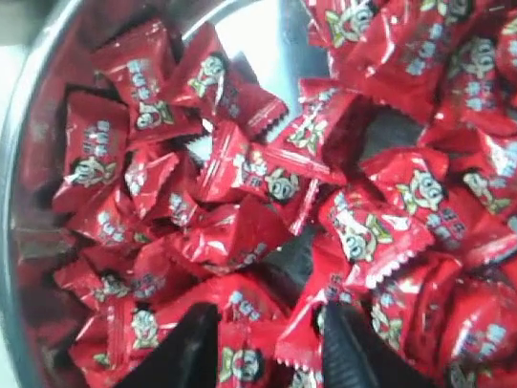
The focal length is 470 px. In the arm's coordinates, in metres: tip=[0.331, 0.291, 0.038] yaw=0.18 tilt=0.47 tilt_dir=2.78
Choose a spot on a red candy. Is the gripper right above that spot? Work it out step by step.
Red candy: at (138, 62)
Where the gripper would land: (312, 297)
Error right in the picture ≈ -0.069 m
Error up in the picture ≈ 0.077 m
Picture right, in the arm's axes = (cos(yaw), sin(yaw)) = (cos(0.18), sin(0.18)) = (0.984, 0.179)
Picture up, in the arm's axes = (-sin(yaw), cos(yaw)) = (-0.179, 0.984)
Move = error right × picture right + error up × picture up = -0.069 × (0.984, 0.179) + 0.077 × (-0.179, 0.984) = (-0.082, 0.063) m
New position = tip + move = (0.331, 0.291) + (-0.082, 0.063) = (0.249, 0.354) m
Length of the move = √((-0.082)² + 0.063²) = 0.103 m
Lined up (within 0.02 m)? 0.103 ≥ 0.02, so no
